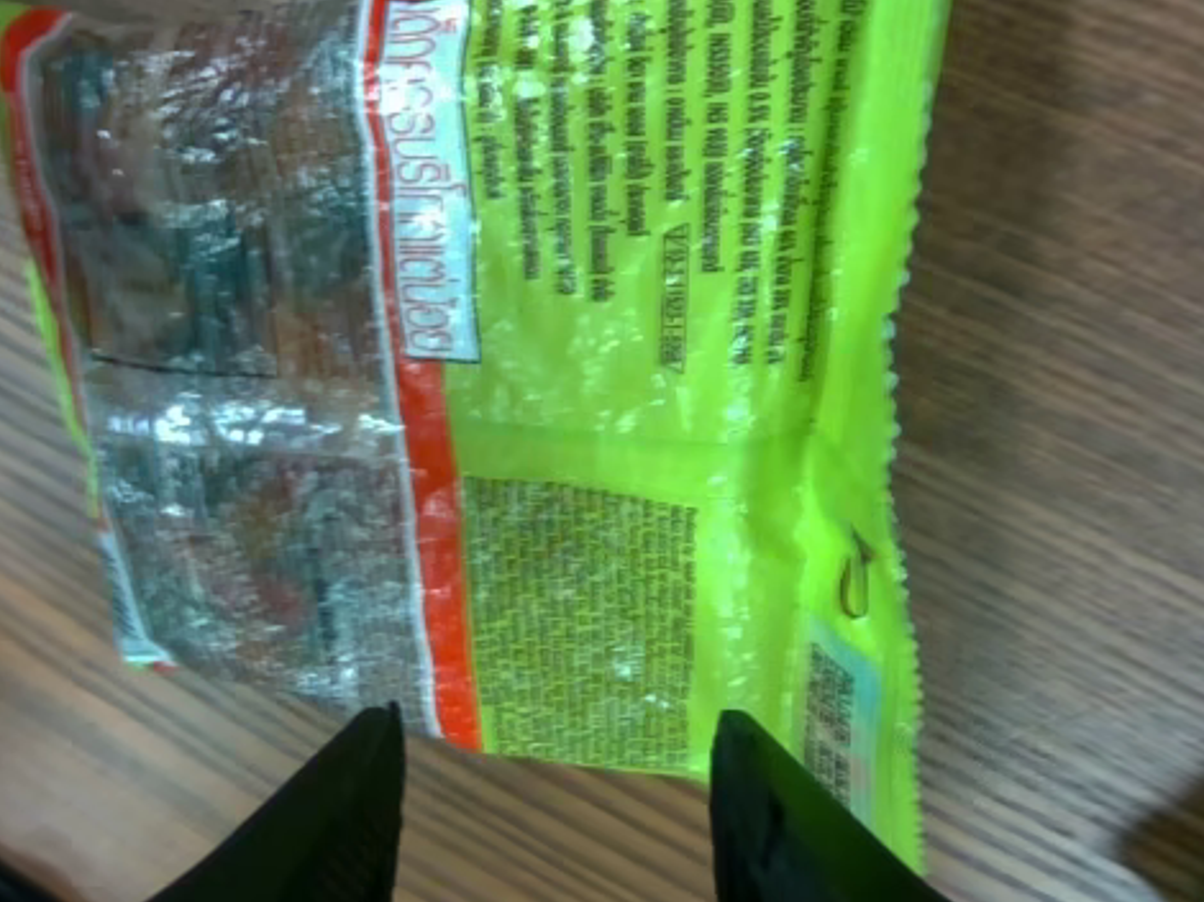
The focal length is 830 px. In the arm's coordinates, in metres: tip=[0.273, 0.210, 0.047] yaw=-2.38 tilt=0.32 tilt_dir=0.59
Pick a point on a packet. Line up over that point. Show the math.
Packet: pixel (470, 239)
Spot straight below the gripper: (635, 579)
Error right in the image ≈ -0.023 m
Error up in the image ≈ 0.051 m
Image right, in the arm's axes = (cos(yaw), sin(yaw)) = (cos(-2.38), sin(-2.38)) = (-0.724, -0.690)
Image up, in the arm's axes = (-sin(yaw), cos(yaw)) = (0.690, -0.724)
Move = error right × image right + error up × image up = -0.023 × (-0.724, -0.690) + 0.051 × (0.690, -0.724) = (0.052, -0.021) m
New position = tip + move = (0.273, 0.210) + (0.052, -0.021) = (0.325, 0.189) m
Distance to move = √(0.052² + (-0.021)²) = 0.056 m
Lined up before moving (within 0.02 m)? 0.056 ≥ 0.02, so no
